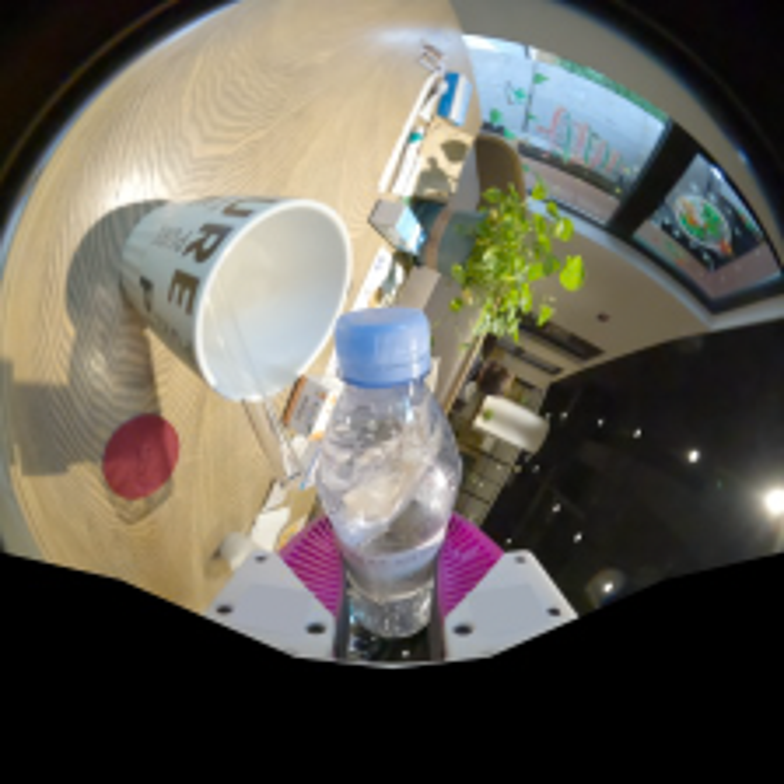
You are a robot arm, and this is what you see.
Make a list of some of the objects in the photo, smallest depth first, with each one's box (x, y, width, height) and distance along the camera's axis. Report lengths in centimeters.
1. white paper cup: [122, 196, 232, 203], 15.6 cm
2. green potted plant: [452, 182, 132, 161], 41.7 cm

